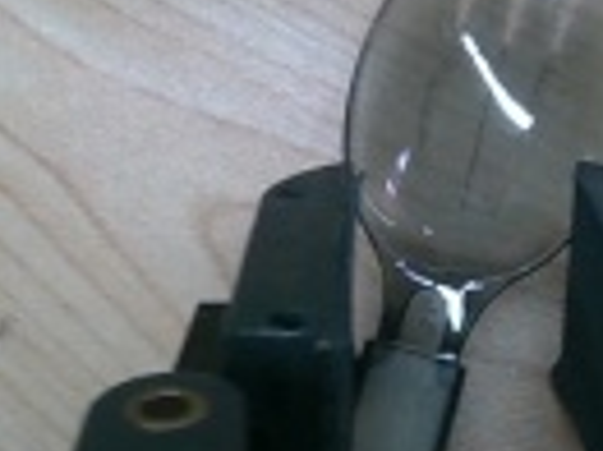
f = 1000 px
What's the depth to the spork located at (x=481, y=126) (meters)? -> 0.098
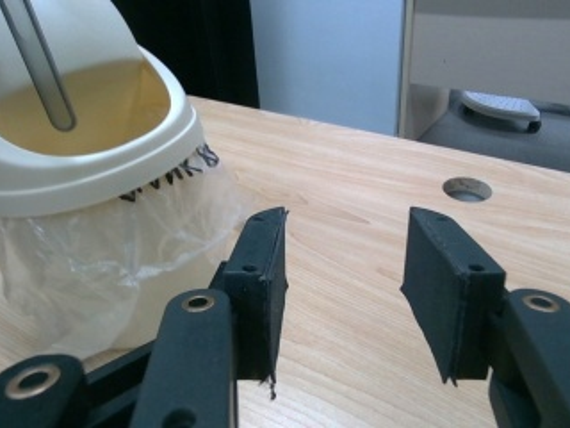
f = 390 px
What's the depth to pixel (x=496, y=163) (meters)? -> 0.429
